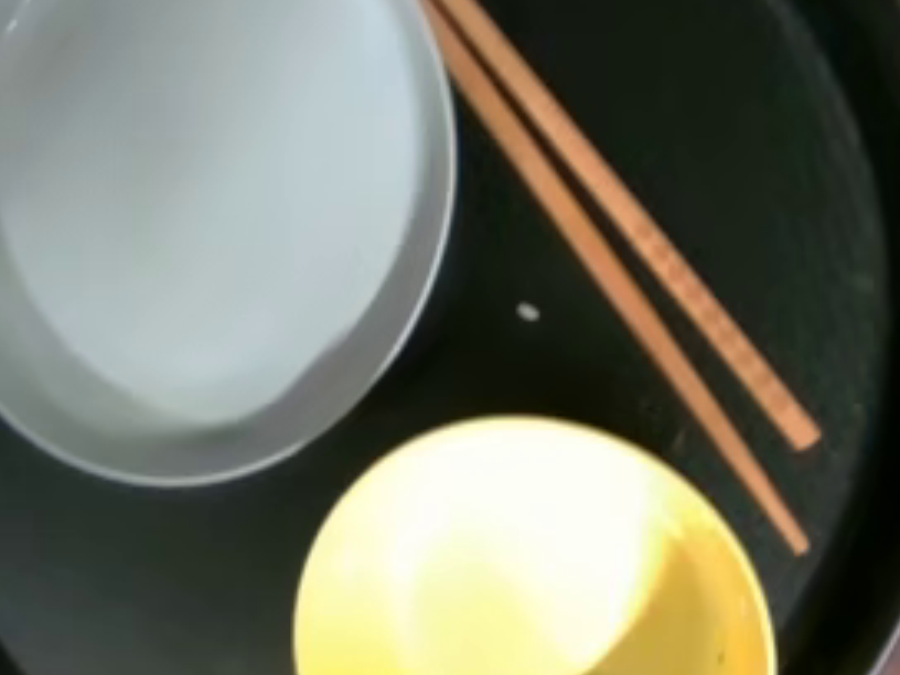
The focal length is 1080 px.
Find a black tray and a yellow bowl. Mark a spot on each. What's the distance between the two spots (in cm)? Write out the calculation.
Black tray: at (84, 597), depth ≈ 37.1 cm
Yellow bowl: at (531, 617), depth ≈ 30.8 cm
Gap across the image ≈ 14.3 cm
Depth gap = 37.1 - 30.8 = 6.3 cm
Total distance = √(gap across the image² + depth gap²) = √(14.3² + 6.3²) = 15.6 cm
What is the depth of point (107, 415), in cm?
35.4
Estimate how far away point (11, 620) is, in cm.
38.3
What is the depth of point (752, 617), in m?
0.245
